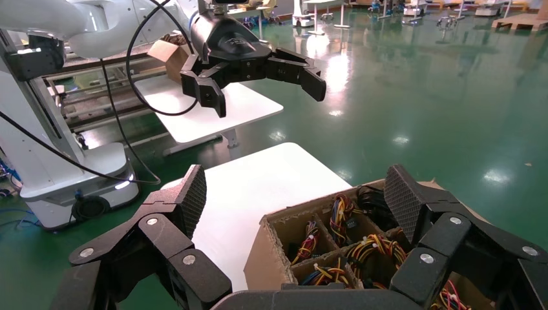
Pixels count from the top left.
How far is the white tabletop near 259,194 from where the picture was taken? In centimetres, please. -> 92.6 cm.
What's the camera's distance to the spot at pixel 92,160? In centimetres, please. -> About 180.2 cm.
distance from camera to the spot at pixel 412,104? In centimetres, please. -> It's about 286.3 cm away.
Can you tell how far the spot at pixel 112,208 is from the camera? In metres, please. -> Close to 1.780 m.
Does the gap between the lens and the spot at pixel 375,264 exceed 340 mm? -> Yes
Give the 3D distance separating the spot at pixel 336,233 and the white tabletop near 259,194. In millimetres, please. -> ~492 mm
